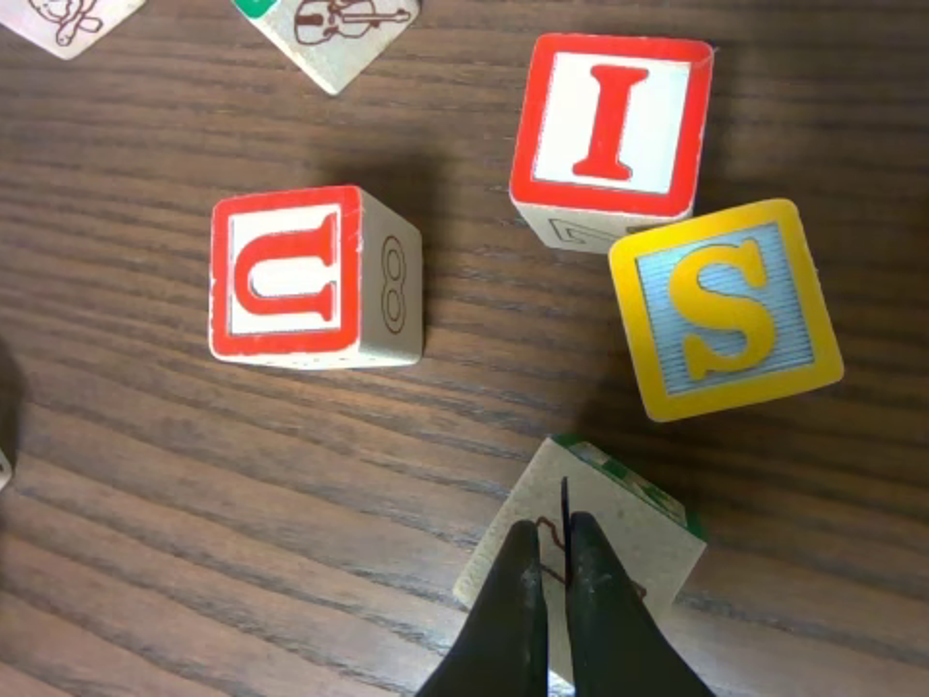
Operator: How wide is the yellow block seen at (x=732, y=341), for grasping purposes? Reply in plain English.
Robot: I'd estimate 1.2 inches.
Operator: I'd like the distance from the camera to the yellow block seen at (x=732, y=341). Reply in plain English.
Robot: About 3.8 inches from the camera.
